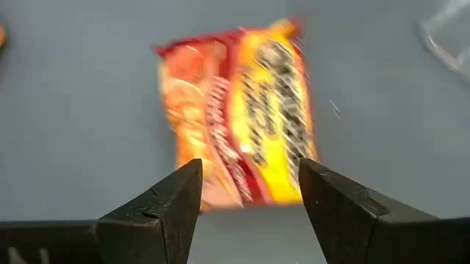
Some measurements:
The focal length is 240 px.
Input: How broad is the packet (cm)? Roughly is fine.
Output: ~9 cm
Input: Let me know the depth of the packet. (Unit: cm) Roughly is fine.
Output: ~16 cm
